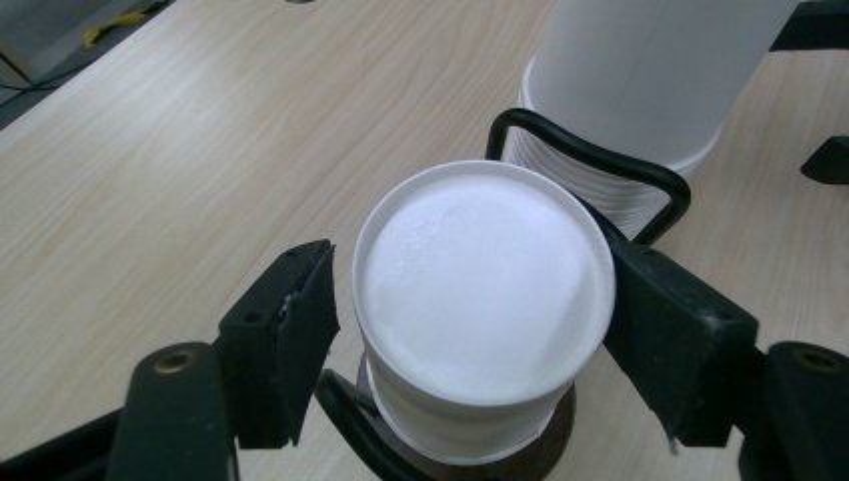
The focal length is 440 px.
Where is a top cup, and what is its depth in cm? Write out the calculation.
Pixel: (485, 309)
Opposite edges: (357, 313), (609, 313)
Size in the image = 609 - 357 = 252 px
Real size ≈ 4.5 cm
Depth = focal length × real size / size in the image = 440 × 4.5 / 252 = 7.9 cm
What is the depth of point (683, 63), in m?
0.12
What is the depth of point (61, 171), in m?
0.30
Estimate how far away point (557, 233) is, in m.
0.08
